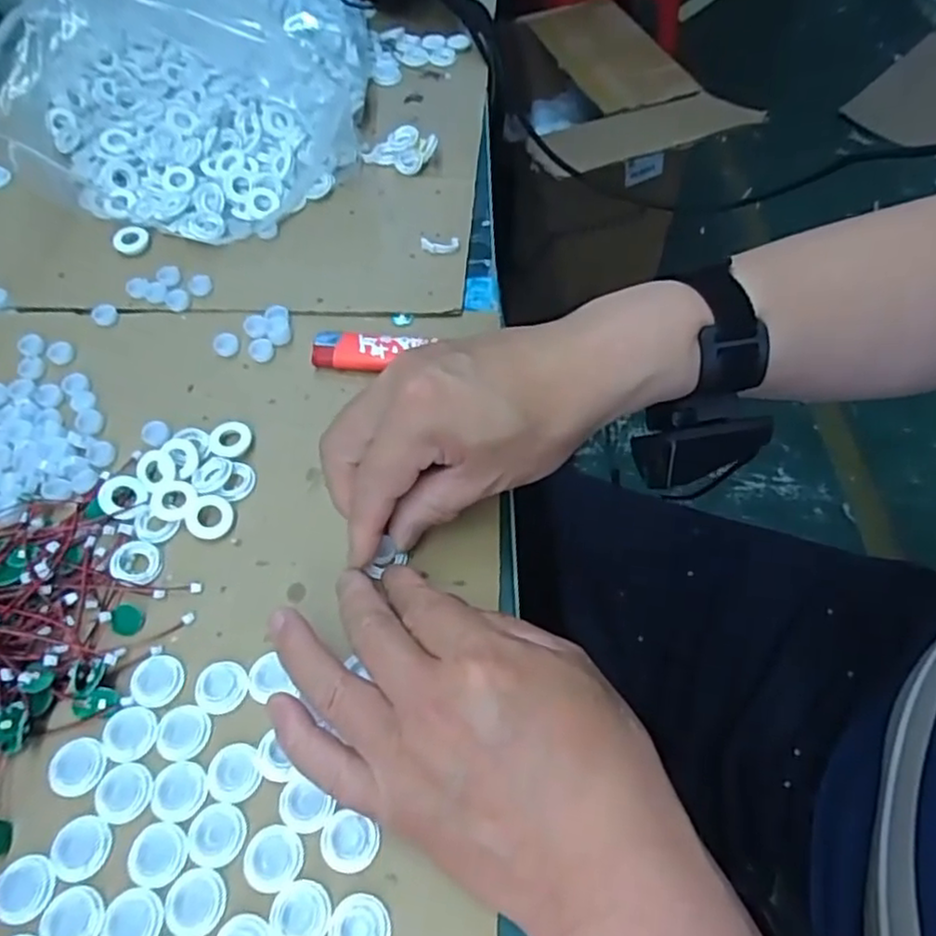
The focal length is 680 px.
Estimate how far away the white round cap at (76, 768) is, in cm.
28.7
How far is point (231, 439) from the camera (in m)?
0.37
